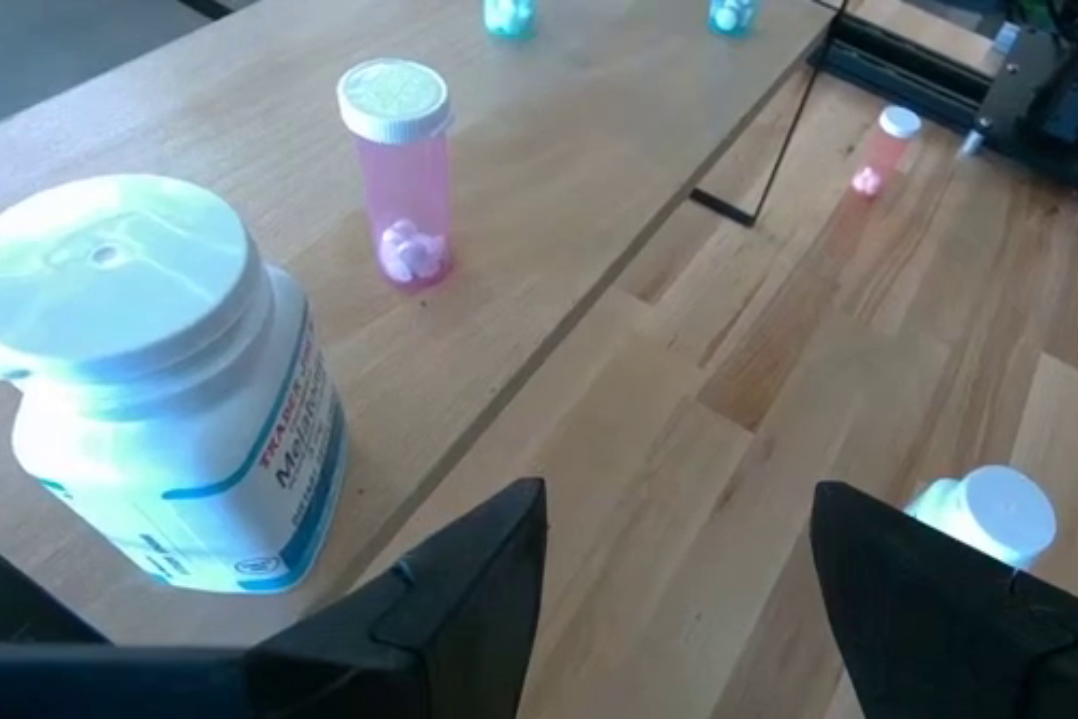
**Question:** Going straight to the white cap located at (392, 89) from the white bottle located at (130, 313), does the wrist move toward the image's left or right side?
**Answer:** Right.

**Question:** With pixel rows counted downward from the top edge, which has the larger row number, the white bottle located at (130, 313) or the white cap located at (392, 89)?
**Answer:** The white bottle.

**Question:** Subtracting the camera distance of the white cap located at (392, 89) from that of the white bottle located at (130, 313), is the result positive or negative?
**Answer:** Negative.

**Question:** Slicing the image top to bottom at a point between the white bottle located at (130, 313) and the white cap located at (392, 89), would the white bottle located at (130, 313) be in the left or right half?
**Answer:** Left.

**Question:** If the white cap located at (392, 89) rested centered on top of the white bottle located at (130, 313), would it hide the white bottle located at (130, 313) from a camera looking straight down?
**Answer:** No.

**Question:** Should I tell someone to clear more table space for the white bottle located at (130, 313) than for the white cap located at (392, 89)?
**Answer:** Yes.

